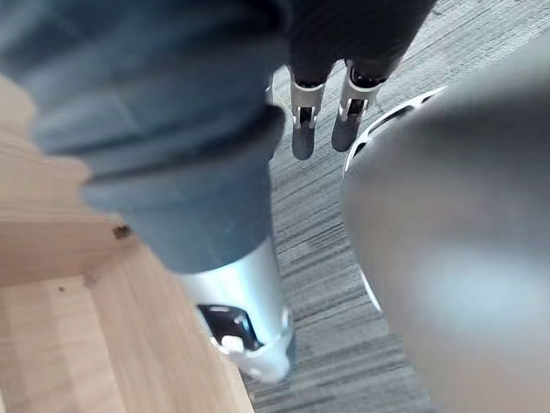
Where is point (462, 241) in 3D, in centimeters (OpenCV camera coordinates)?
(4.6, 0.8, 6.5)

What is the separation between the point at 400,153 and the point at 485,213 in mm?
59

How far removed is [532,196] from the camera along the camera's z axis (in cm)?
5.9

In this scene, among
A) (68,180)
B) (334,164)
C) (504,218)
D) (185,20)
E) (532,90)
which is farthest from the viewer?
(334,164)

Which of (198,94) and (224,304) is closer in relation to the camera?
(198,94)

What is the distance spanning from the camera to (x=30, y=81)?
1.63 inches

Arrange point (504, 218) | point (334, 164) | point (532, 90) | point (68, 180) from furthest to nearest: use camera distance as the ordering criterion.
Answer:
point (334, 164) > point (68, 180) > point (532, 90) > point (504, 218)

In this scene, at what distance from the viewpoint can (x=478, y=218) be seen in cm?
6.4

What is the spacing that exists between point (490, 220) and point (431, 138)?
2.19 inches

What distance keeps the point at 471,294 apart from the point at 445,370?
0.05 m

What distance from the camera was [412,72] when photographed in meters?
0.56

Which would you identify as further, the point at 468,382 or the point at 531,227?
the point at 468,382

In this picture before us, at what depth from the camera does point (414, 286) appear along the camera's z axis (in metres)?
0.07

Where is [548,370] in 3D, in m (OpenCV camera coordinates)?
(0.074, 0.044, 0.069)

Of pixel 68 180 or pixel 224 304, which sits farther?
pixel 68 180

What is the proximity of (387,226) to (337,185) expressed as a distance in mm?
526

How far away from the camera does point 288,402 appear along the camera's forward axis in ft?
2.00

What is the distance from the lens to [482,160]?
0.220ft

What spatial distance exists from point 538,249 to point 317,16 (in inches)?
2.87

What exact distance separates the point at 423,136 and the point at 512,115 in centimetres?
4.8

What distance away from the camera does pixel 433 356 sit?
0.10 m

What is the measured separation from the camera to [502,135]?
6.4 cm

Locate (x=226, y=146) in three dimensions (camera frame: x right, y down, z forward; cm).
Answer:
(-0.9, -1.1, 4.8)
